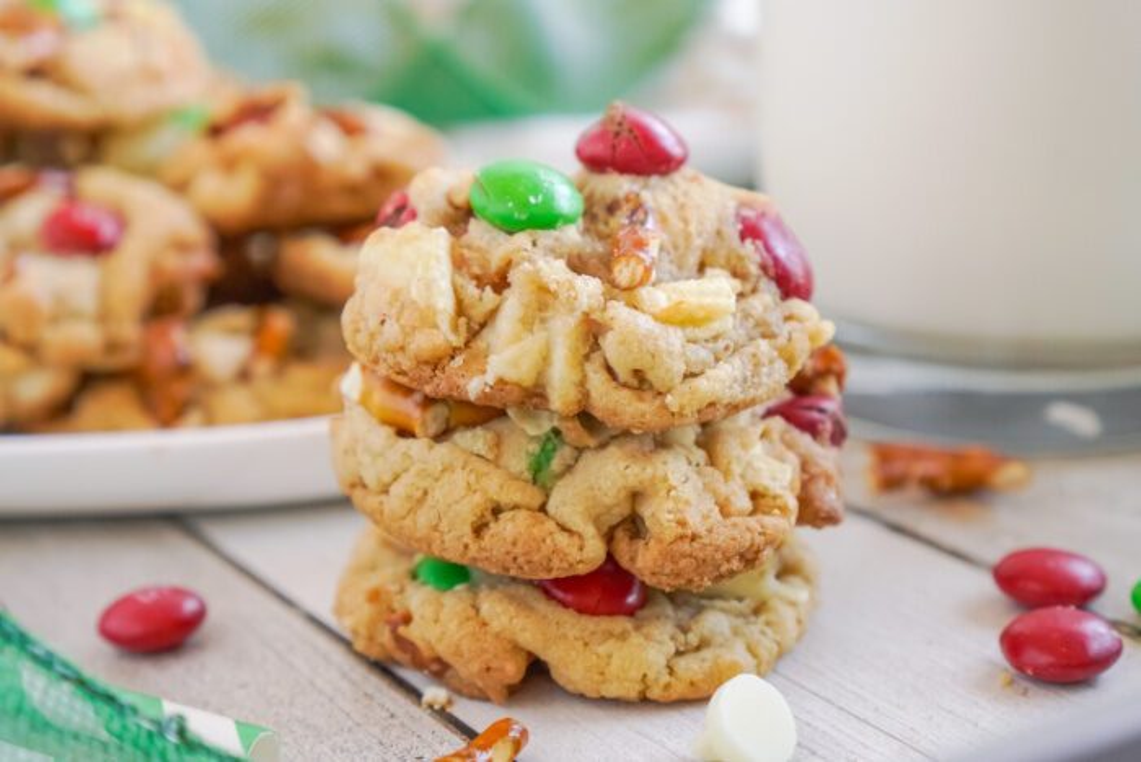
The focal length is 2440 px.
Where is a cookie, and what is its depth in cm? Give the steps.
Pixel: (572, 490)
Edges: (338, 465), (837, 514)
Apparent span = √((837 - 338)² + (514 - 465)²) = 501 px
Physical span ≈ 6.0 cm
Distance from the camera = focal length · physical span / apparent span = 2440 · 6.0 / 501 = 29.2 cm
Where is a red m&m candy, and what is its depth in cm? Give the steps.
Pixel: (1060, 645)
Edges: (1000, 642), (1120, 646)
Apparent span = √((1120 - 1000)² + (646 - 642)²) = 120 px
Physical span ≈ 1.5 cm
Distance from the camera = focal length · physical span / apparent span = 2440 · 1.5 / 120 = 30.5 cm
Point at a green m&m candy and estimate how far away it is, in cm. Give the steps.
Pixel: (525, 196)
Edges: (471, 190), (581, 204)
Apparent span = √((581 - 471)² + (204 - 190)²) = 111 px
Physical span ≈ 1.3 cm
Distance from the camera = focal length · physical span / apparent span = 2440 · 1.3 / 111 = 28.6 cm
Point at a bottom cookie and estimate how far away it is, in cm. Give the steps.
Pixel: (571, 640)
Edges: (339, 620), (799, 637)
Apparent span = √((799 - 339)² + (637 - 620)²) = 460 px
Physical span ≈ 5.7 cm
Distance from the camera = focal length · physical span / apparent span = 2440 · 5.7 / 460 = 30.2 cm
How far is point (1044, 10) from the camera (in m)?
0.361
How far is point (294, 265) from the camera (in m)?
0.400
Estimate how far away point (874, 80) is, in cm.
38.1
